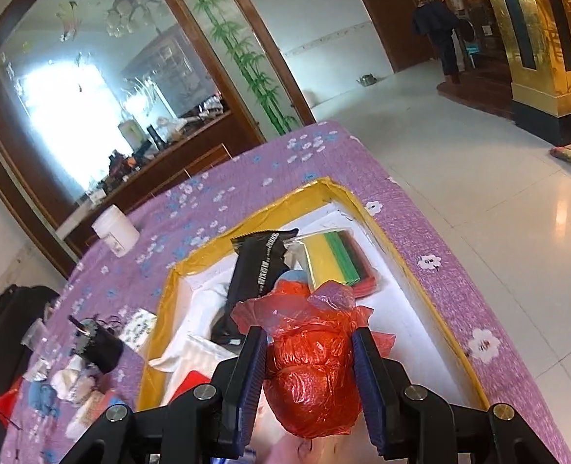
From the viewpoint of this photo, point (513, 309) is 80 centimeters away.
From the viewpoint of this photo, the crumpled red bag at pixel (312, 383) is 10 centimeters away.
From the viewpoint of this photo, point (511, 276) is 89 centimeters away.
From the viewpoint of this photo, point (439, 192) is 148 centimeters away.
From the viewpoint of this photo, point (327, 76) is 405 centimeters away.
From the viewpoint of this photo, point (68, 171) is 146 centimeters away.
